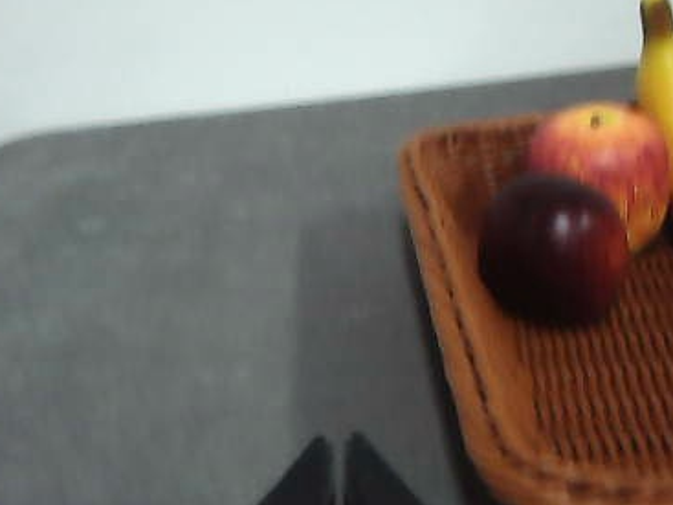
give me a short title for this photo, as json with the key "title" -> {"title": "fruit in a woven basket on a grey surface"}
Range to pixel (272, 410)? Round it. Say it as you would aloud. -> thirty-five centimetres
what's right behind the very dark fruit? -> a red and yellow apple
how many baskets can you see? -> just one
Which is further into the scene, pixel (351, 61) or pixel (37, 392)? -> pixel (351, 61)
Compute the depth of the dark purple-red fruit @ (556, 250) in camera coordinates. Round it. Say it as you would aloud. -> thirty-four centimetres
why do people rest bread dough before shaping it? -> resting relaxes the gluten so the dough stretches without springing back.
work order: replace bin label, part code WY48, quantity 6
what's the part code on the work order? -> WY48
